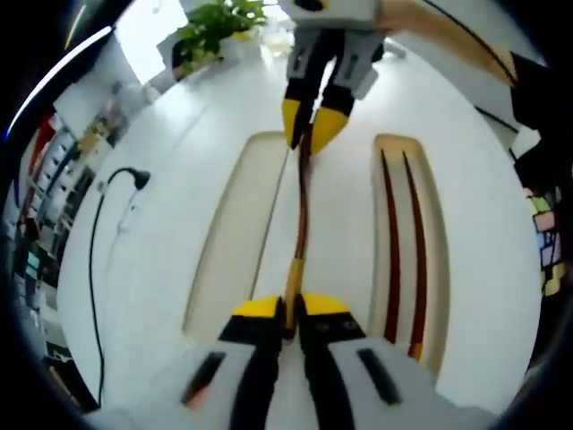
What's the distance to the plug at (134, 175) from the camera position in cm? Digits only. 21.7
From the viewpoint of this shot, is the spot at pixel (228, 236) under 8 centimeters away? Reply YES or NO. NO
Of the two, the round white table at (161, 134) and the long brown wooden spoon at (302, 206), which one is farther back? round white table
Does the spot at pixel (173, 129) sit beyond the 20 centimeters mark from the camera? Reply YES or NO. YES
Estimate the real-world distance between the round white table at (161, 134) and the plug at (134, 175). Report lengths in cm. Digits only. 17.0
